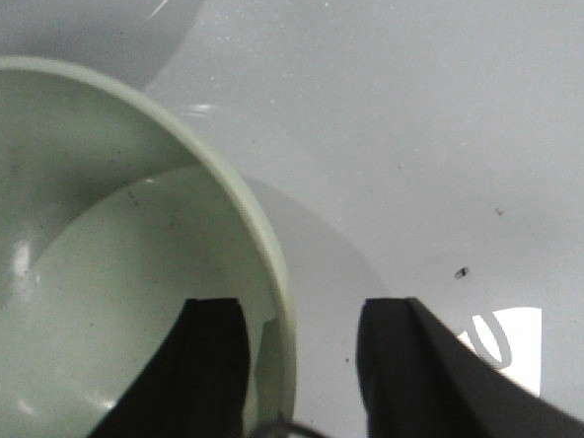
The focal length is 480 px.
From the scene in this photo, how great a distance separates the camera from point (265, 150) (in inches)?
6.46

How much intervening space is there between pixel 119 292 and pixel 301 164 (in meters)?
0.077

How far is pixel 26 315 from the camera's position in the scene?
17.0 cm

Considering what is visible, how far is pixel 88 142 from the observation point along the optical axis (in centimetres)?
15.1

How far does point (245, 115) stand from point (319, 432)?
0.113 m

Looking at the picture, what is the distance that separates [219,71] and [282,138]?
31 millimetres

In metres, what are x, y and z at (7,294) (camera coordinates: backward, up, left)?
(-0.168, -0.026, 0.097)

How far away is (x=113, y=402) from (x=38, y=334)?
0.114 ft

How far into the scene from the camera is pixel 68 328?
172 millimetres

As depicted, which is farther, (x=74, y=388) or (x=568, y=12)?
(x=74, y=388)

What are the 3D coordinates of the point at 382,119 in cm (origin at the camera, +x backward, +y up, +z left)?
(-15.7, 3.2, -2.9)

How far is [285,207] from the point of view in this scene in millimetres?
165

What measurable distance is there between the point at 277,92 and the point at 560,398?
0.134 m

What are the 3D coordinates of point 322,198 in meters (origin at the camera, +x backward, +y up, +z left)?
(-0.162, 0.007, -0.010)

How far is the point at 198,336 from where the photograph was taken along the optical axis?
0.098 metres

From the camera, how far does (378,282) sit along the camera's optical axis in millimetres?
163

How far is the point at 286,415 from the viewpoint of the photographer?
154 millimetres

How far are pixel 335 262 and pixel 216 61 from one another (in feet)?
0.260

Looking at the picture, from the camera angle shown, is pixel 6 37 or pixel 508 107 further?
pixel 6 37

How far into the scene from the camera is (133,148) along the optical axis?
6.06 inches
